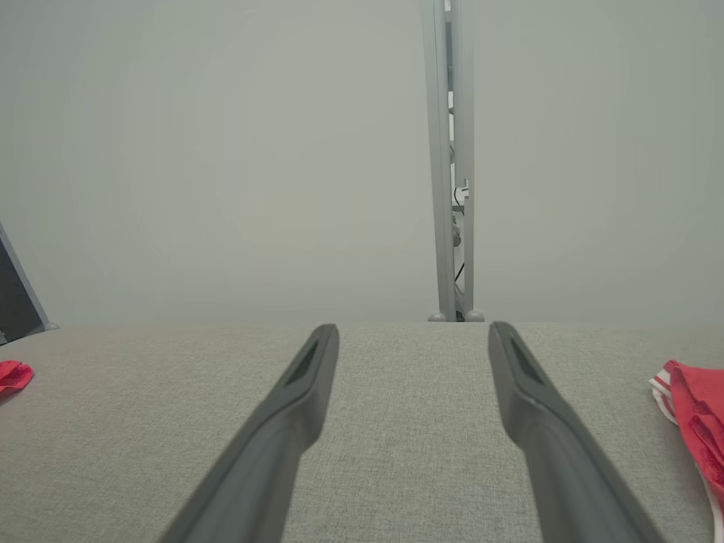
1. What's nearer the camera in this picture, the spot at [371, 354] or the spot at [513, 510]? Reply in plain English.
Should be the spot at [513, 510].
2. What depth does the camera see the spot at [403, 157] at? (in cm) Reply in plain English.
Maybe 66.2 cm.
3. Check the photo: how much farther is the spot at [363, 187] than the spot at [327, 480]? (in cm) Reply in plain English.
The gap is 46.2 cm.
